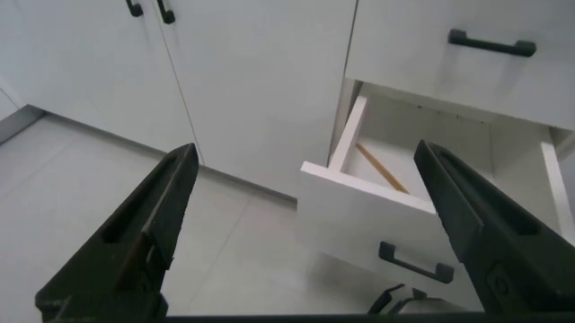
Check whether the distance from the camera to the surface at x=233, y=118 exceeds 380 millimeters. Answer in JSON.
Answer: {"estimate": true}
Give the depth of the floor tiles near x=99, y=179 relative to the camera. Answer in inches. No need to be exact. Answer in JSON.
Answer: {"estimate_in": 41}
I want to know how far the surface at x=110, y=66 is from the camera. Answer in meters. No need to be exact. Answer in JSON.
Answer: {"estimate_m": 0.77}
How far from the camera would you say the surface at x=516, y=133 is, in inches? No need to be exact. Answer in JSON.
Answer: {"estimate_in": 22}
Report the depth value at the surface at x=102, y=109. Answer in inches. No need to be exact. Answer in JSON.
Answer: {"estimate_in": 37}
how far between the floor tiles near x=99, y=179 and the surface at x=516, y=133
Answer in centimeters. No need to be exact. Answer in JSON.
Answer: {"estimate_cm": 119}
